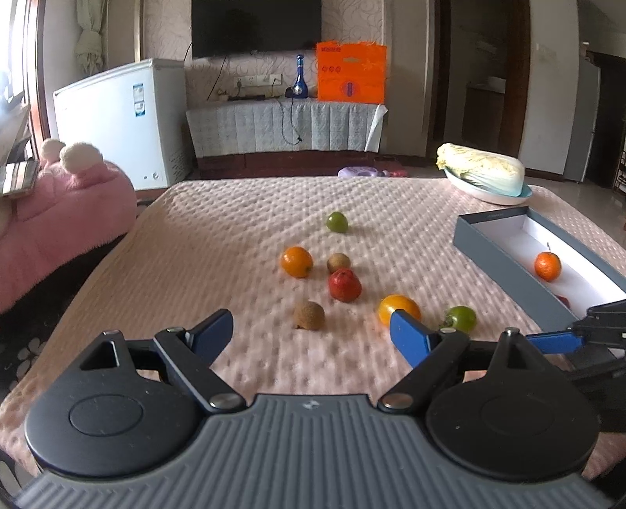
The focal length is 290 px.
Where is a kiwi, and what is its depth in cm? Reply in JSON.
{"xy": [309, 317], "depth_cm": 23.9}
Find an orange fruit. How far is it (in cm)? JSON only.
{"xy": [296, 260], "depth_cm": 29.9}
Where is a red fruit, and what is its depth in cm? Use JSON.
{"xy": [344, 285], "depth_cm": 26.7}
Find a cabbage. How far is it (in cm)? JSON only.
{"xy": [492, 172], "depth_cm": 48.2}
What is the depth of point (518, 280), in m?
0.251
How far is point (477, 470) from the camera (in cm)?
3.6
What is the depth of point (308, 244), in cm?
36.4
